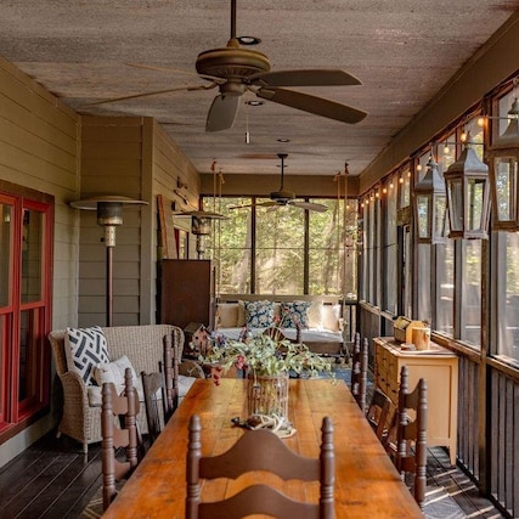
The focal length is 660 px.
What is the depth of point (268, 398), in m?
3.094
